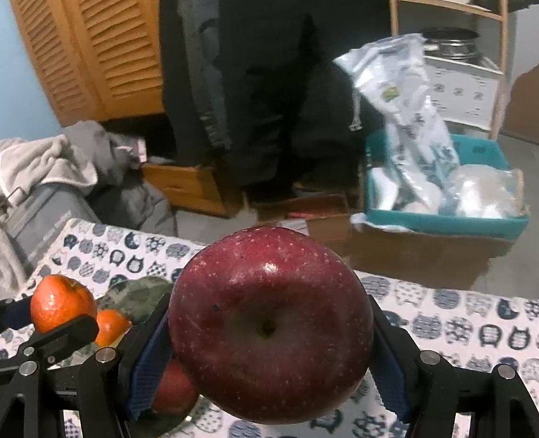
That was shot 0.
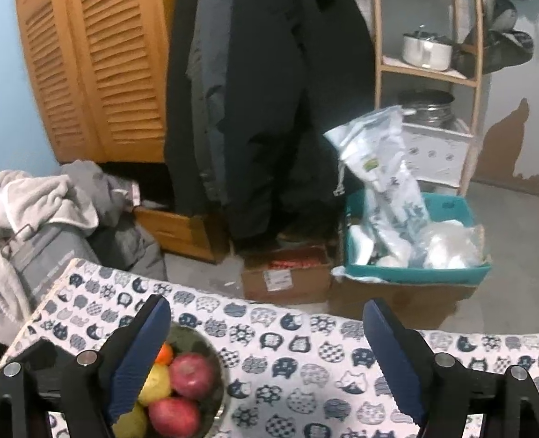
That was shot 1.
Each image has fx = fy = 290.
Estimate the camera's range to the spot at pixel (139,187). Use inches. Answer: 41.9in
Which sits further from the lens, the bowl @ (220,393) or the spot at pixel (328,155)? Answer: The spot at pixel (328,155)
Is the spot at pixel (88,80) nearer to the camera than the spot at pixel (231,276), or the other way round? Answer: The spot at pixel (88,80)
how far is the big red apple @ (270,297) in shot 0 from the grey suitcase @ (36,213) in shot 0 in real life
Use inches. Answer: 26.3in
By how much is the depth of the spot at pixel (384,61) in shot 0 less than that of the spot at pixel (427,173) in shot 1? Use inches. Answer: 11.4in
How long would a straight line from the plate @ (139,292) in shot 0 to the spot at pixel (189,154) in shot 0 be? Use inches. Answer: 15.4in
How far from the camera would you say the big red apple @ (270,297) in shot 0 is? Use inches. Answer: 3.2in
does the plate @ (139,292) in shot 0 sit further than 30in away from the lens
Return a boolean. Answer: False
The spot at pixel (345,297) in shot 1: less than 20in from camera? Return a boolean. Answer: False
